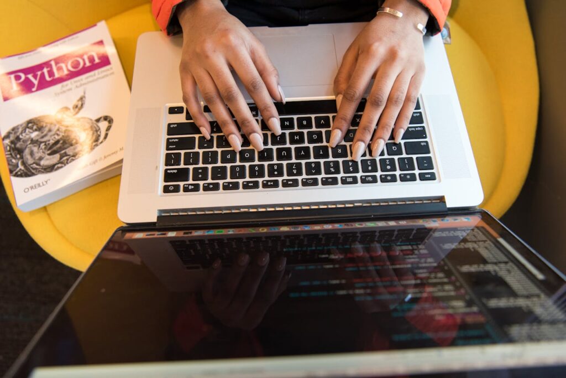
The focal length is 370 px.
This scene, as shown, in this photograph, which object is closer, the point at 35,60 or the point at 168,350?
the point at 168,350

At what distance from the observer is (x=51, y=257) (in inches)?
40.8

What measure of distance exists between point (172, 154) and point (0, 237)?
2.85ft

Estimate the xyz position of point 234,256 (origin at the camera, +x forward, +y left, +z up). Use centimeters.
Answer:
(45, 6, -8)

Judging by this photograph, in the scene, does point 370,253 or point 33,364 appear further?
point 370,253

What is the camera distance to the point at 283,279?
0.42 m

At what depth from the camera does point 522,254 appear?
0.43 meters

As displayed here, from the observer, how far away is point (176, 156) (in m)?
0.52

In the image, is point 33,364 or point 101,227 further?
point 101,227

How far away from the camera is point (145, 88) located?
1.87 feet

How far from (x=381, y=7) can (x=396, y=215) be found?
0.34 meters

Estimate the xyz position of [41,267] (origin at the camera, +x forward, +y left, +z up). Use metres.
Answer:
(1.03, 0.68, -0.22)

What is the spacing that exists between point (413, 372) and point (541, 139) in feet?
1.65

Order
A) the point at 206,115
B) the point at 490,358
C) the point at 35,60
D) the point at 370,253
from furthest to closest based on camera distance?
the point at 35,60
the point at 206,115
the point at 370,253
the point at 490,358

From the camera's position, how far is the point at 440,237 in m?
0.46

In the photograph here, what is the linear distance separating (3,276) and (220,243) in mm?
909

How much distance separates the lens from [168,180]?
20.0 inches

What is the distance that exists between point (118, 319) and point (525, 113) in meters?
0.69

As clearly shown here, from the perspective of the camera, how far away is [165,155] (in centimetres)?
52

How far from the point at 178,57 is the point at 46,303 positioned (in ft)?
2.66

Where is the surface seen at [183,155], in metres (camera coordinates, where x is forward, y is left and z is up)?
(0.52, 0.14, 0.05)

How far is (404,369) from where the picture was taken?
1.14 feet

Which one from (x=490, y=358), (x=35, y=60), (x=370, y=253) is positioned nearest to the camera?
(x=490, y=358)
